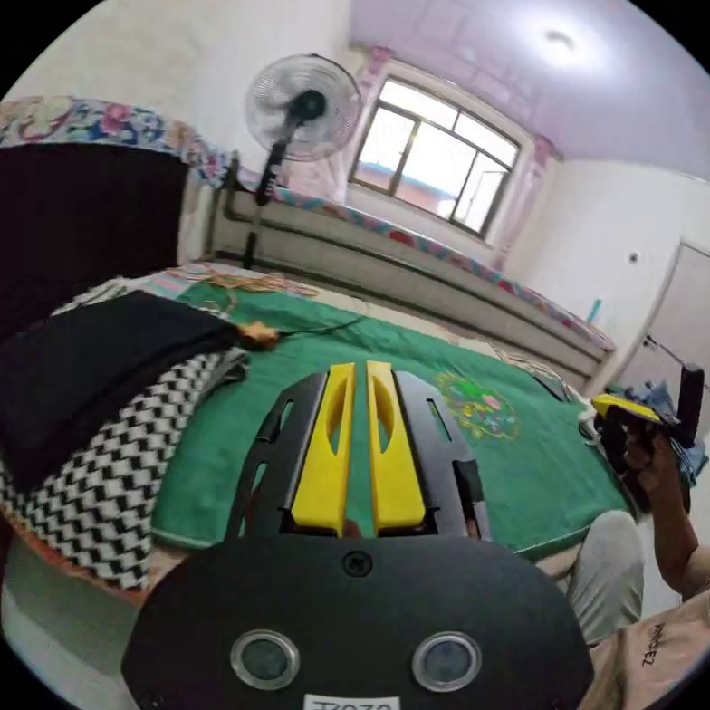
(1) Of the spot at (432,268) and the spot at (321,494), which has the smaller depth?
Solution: Comparing the spot at (432,268) and the spot at (321,494), the smaller distance from the camera belongs to the spot at (321,494).
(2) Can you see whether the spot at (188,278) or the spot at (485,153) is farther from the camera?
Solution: Of the spot at (188,278) and the spot at (485,153), the one with the larger depth is the spot at (485,153).
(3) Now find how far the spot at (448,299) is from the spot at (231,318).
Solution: The direct distance between the spot at (231,318) and the spot at (448,299) works out to 1.31m.
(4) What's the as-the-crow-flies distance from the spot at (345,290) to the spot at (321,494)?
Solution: The Euclidean distance from the spot at (345,290) to the spot at (321,494) measures 1.44m.
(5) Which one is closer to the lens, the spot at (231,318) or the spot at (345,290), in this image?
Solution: In the depth comparison of the spot at (231,318) and the spot at (345,290), the closer one is the spot at (231,318).
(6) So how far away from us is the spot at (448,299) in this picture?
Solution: The camera depth at the spot at (448,299) is 1.52m.
